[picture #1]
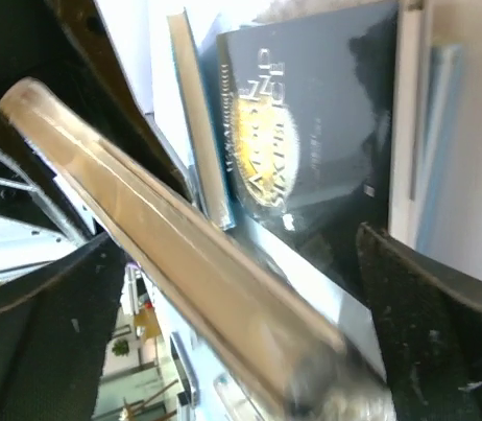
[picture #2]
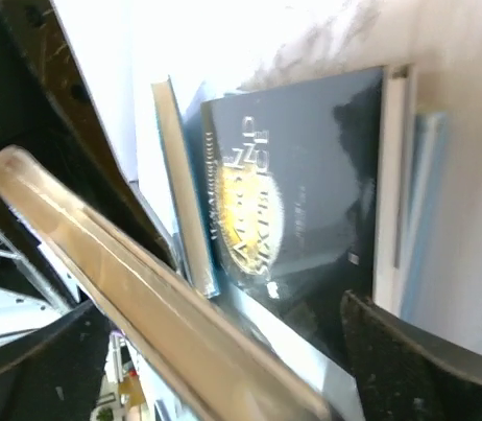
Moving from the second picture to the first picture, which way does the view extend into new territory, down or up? down
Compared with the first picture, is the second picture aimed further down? no
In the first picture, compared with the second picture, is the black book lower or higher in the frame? higher
